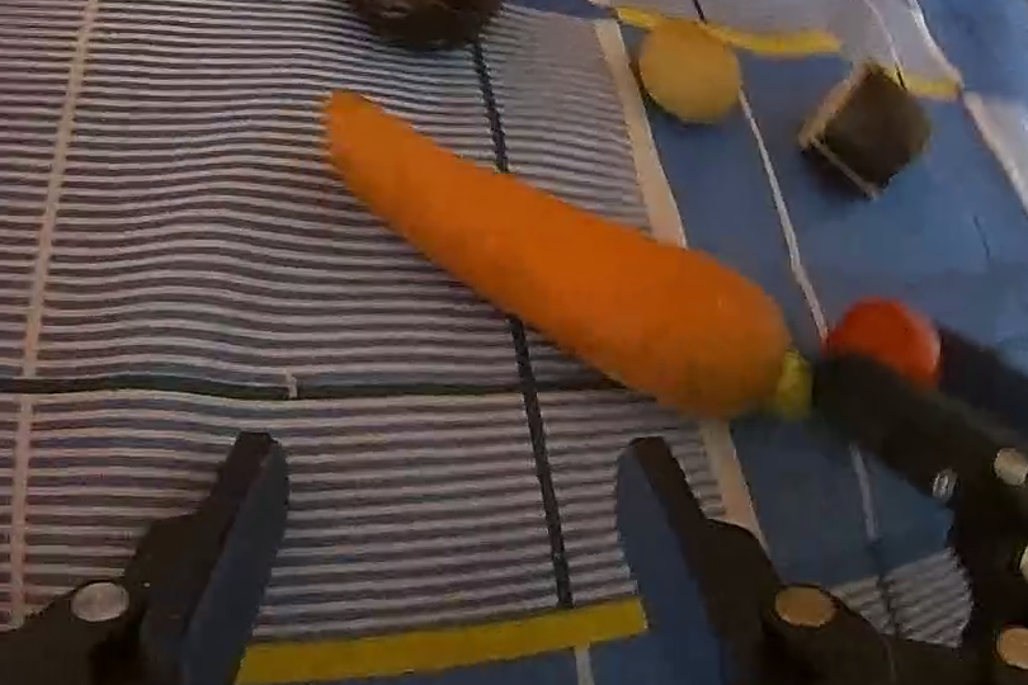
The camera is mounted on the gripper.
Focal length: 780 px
Where should a robot be, right or left of the carrot, to push it away from the side edge of the picture it's nearest?

Right.

In a left-right mirrored copy of this photo, which side shows the carrot, left or right?

Left.

